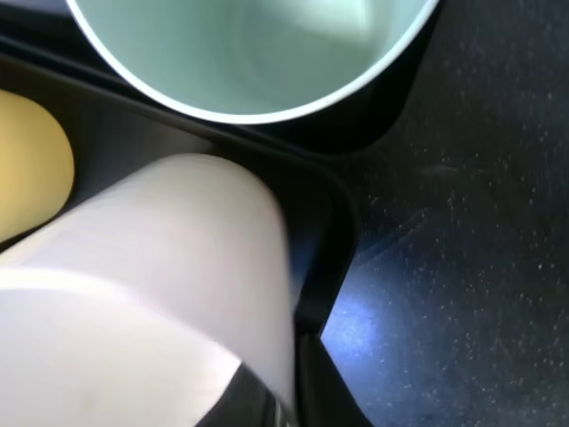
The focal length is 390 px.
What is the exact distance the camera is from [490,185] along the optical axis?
5.69 inches

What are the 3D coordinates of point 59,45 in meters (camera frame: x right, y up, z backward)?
(-0.089, 0.067, -0.155)

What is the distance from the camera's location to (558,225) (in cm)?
14.4

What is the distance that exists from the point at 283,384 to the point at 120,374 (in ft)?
0.140

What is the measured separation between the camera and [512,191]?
0.473ft

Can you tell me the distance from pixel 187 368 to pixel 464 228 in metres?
0.112

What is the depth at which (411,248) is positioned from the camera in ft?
0.500

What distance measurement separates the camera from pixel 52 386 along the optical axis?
84 mm

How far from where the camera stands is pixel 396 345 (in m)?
0.160

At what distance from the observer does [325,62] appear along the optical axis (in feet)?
0.475

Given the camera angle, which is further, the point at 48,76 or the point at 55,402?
the point at 48,76

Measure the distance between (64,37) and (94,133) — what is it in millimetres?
38

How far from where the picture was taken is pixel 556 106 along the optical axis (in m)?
0.137

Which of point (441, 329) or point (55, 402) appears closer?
point (55, 402)

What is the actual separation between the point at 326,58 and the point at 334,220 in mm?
61

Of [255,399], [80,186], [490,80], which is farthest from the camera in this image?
[80,186]

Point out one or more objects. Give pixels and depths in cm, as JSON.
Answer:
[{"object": "mint cup", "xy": [255, 49], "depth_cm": 14.8}]

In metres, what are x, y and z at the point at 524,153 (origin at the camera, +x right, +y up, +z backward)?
(0.088, 0.022, -0.141)
